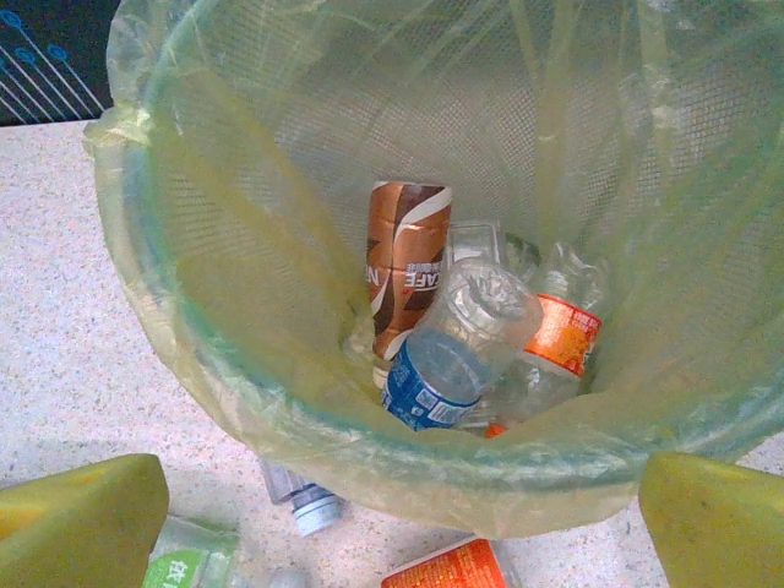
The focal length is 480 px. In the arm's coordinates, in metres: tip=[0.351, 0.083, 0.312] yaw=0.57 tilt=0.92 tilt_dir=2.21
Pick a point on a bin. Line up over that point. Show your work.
Bin: pixel (368, 456)
Where the gripper would land: (408, 486)
Error right in the image ≈ -0.010 m
Error up in the image ≈ 0.006 m
Image right, in the arm's axes = (cos(yaw), sin(yaw)) = (cos(0.57), sin(0.57)) = (0.842, 0.540)
Image up, in the arm's axes = (-sin(yaw), cos(yaw)) = (-0.540, 0.842)
Move = error right · image right + error up · image up = -0.010 · (0.842, 0.540) + 0.006 · (-0.540, 0.842) = (-0.012, 0.000) m
New position = tip + move = (0.351, 0.083) + (-0.012, 0.000) = (0.339, 0.083) m
Distance to move = √((-0.012)² + 0.000²) = 0.012 m
Lined up before the move (within 0.02 m)? 0.012 < 0.02, so yes
